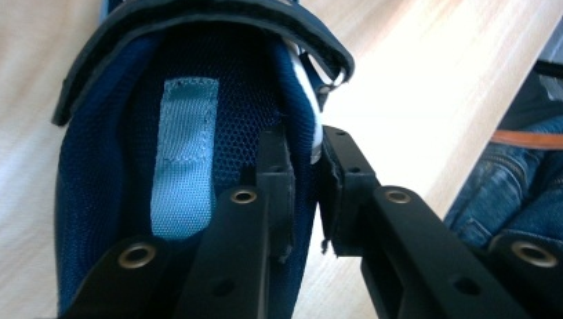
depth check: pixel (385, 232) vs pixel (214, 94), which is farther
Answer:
It would be pixel (214, 94).
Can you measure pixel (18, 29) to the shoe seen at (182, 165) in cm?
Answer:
Somewhere around 11.2 cm.
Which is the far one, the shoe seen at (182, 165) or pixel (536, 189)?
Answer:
Pixel (536, 189) is more distant.
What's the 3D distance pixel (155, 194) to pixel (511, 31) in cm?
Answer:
About 28.3 cm.
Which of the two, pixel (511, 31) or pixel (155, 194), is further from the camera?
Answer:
Pixel (511, 31) is the more distant one.
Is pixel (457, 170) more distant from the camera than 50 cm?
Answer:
no
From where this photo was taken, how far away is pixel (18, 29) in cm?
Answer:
About 13.6 cm from the camera.
